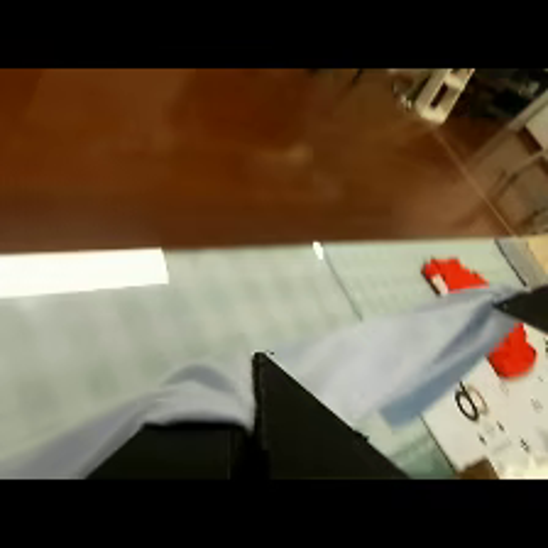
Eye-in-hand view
**distance from camera to the point at (539, 397) in meters?**
around 1.341 m

**The point at (59, 382) is how far from the camera in meters?**
around 0.607 m

**Guess how far the point at (47, 307) is from the lens. Report lengths in meters.**
around 0.643 m

**Am I right that the point at (529, 358) is closer to the camera than the point at (145, 377), or not? True or false?**
false

